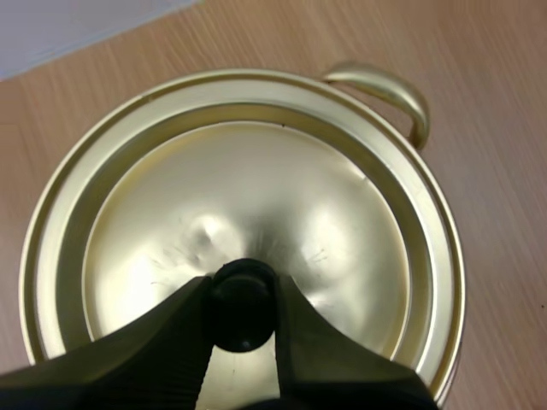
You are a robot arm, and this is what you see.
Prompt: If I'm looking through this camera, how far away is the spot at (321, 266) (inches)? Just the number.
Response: 5.6

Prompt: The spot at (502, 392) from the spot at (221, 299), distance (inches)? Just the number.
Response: 7.8

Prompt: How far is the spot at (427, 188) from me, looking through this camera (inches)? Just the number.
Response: 5.2

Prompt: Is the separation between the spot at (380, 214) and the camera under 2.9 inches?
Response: nope

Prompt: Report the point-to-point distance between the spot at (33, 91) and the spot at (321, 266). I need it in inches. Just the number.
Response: 9.0

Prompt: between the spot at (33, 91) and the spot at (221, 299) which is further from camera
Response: spot at (33, 91)

